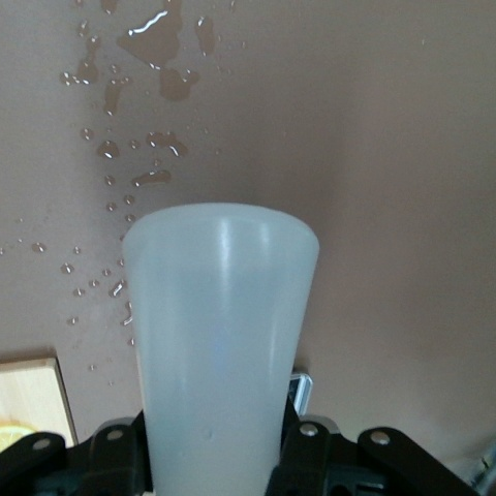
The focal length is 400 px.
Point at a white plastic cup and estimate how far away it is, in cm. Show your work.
Location: (219, 273)
Edge pixels: (136, 349), (296, 349)
Apparent span = 296 − 136 = 160 px
Physical span ≈ 5.0 cm
Depth = focal length × physical span / apparent span = 400 × 5.0 / 160 = 12.5 cm
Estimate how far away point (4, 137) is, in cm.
29.2
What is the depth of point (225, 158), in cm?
34.7
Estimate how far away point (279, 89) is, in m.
0.327
